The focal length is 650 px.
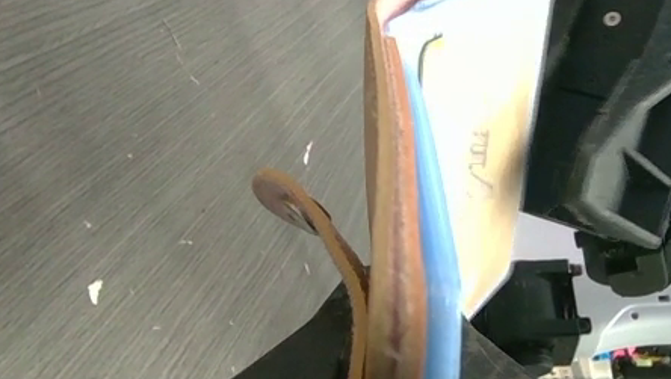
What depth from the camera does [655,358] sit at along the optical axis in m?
1.326

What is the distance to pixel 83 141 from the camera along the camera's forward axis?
0.287 metres

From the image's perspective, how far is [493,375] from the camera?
0.083 metres

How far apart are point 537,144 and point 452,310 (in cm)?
15.4

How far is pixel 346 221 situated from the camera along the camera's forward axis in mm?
518

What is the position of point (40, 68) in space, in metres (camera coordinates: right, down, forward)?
(-0.117, -0.048, 0.275)

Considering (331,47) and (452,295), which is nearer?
(452,295)

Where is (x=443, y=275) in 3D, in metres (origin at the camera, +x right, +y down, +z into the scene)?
(0.014, 0.011, 0.083)

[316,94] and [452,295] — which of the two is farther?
[316,94]

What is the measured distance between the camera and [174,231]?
1.072ft

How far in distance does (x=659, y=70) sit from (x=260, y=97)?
0.289 m

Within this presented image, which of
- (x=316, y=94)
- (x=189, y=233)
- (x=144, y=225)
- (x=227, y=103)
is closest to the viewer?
(x=144, y=225)

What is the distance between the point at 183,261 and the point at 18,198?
0.093 meters

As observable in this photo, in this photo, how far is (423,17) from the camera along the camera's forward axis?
11.6 cm

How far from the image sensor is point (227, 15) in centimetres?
42.2

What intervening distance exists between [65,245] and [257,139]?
0.568 ft

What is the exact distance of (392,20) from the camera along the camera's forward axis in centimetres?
11.2

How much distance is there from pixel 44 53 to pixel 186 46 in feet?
0.338

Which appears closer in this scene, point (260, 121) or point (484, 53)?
point (484, 53)

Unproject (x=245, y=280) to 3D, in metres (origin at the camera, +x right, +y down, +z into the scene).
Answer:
(-0.049, 0.051, 0.372)

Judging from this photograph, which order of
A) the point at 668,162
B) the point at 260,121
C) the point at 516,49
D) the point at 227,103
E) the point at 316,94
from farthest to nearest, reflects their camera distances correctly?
the point at 316,94, the point at 260,121, the point at 227,103, the point at 668,162, the point at 516,49

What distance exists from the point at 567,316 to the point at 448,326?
43.4 cm

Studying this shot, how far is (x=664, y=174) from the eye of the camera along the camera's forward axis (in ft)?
0.651
